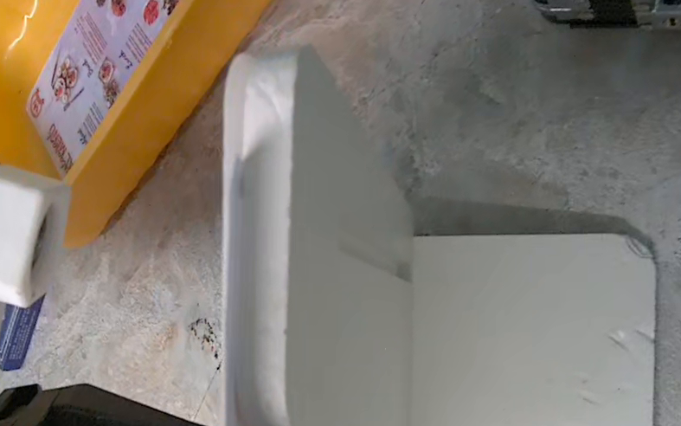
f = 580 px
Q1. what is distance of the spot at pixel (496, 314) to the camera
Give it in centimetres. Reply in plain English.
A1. Approximately 28.5 centimetres.

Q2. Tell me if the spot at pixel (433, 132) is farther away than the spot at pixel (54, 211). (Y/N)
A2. Y

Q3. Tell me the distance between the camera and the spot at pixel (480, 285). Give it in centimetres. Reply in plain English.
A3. I'd estimate 29.0 centimetres.

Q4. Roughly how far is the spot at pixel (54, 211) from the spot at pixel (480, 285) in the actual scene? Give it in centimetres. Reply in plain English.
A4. My estimate is 20.2 centimetres.

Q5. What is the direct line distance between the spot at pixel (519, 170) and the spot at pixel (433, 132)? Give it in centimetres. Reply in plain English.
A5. roughly 4.5 centimetres

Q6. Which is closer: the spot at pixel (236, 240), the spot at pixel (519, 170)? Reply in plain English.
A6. Going with the spot at pixel (236, 240).

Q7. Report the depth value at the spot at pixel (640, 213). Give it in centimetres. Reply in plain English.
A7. Roughly 26.9 centimetres from the viewpoint.

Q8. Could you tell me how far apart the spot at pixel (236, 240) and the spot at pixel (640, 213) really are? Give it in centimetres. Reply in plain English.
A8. Roughly 21.8 centimetres.

